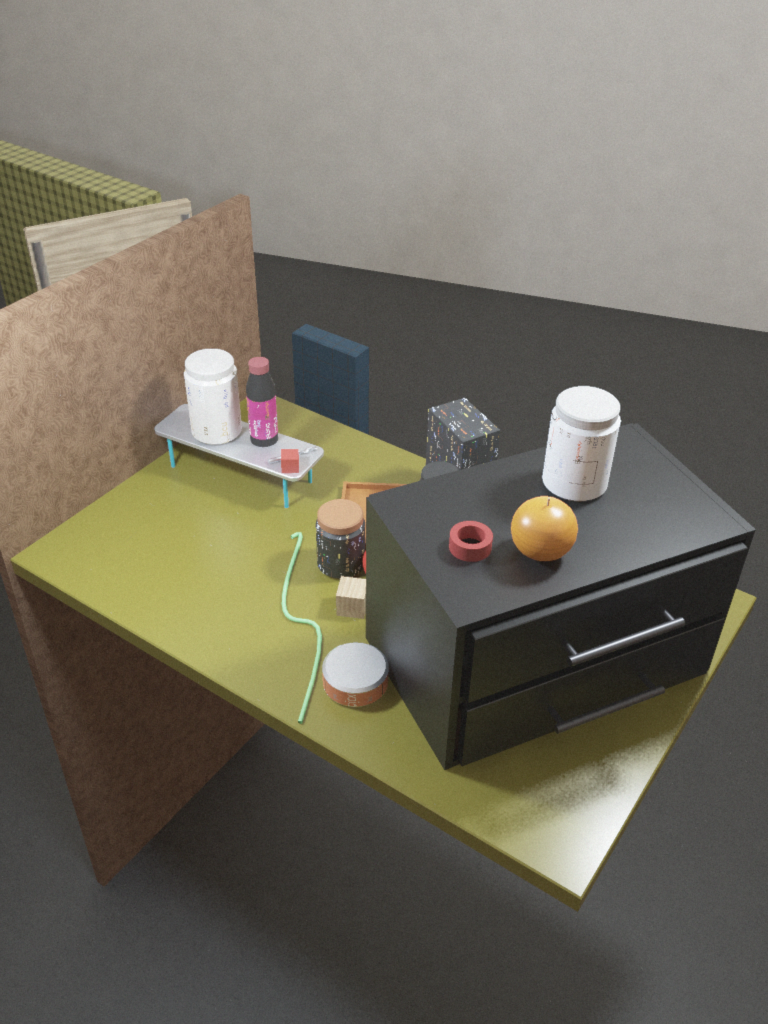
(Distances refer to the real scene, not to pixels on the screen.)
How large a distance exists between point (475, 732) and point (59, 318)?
791 mm

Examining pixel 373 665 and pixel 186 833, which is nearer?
pixel 373 665

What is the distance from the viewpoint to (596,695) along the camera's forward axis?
4.038ft

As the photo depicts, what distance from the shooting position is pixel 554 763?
1.219 metres

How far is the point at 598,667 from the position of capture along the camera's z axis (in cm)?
119.4

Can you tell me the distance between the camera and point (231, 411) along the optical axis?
1.559 m

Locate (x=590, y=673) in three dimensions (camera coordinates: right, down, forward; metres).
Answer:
(0.245, 0.191, 1.194)

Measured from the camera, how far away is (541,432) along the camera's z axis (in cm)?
329.9

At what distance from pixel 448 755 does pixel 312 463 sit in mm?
546

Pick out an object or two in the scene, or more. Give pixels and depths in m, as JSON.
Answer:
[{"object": "block", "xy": [290, 460], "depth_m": 1.520}, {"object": "cube", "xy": [351, 598], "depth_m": 1.378}]

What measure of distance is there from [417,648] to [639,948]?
1.141 metres

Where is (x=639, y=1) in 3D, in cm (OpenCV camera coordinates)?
(82.9, -165.7, 327.4)

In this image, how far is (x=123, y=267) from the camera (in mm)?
1450

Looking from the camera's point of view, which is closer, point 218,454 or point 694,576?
point 694,576

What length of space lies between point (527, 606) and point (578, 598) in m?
0.065

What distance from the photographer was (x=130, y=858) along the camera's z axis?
2.094 meters

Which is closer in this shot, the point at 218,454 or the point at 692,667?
the point at 692,667

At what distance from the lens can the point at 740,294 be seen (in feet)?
12.367
